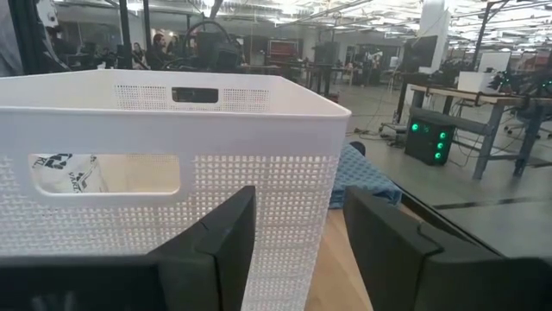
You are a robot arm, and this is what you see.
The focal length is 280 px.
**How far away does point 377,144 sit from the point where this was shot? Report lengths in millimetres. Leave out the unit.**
4181

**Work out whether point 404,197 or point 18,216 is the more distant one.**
point 404,197

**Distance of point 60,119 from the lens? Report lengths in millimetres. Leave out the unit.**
139

